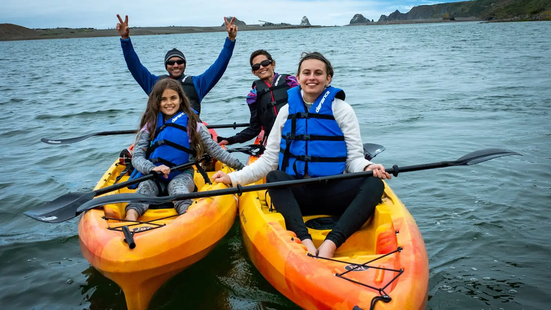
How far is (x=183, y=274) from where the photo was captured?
384 cm

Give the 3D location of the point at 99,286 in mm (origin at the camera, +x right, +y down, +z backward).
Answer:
(-1444, 1080, -3781)

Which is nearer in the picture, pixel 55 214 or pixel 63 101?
pixel 55 214

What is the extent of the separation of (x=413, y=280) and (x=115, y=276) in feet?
6.25

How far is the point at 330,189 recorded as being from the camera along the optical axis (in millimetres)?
3480

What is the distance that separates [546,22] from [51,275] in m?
57.4

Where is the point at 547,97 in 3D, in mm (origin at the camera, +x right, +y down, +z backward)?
(5962, -1256, -10102)

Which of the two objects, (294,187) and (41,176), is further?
(41,176)

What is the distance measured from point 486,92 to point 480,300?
9.09 meters

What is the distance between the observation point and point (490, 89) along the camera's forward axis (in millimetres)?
11594

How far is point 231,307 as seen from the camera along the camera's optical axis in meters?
3.38

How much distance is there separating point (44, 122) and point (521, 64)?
50.1ft

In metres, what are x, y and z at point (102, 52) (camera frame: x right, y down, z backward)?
(-15.52, -9.20, -41.28)

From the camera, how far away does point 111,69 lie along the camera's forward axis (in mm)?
23891

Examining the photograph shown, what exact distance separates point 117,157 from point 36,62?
26.5 m

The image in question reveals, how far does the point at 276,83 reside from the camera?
5207 millimetres

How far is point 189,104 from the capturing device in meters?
4.45

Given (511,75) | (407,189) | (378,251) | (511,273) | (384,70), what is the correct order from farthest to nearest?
(384,70)
(511,75)
(407,189)
(511,273)
(378,251)

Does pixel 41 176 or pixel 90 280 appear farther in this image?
pixel 41 176

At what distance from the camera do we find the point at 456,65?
17531 mm

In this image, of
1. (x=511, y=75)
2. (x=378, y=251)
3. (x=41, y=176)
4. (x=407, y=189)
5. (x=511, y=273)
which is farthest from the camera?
(x=511, y=75)

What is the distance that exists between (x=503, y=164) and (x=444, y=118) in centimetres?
303

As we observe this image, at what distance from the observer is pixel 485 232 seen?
445 centimetres
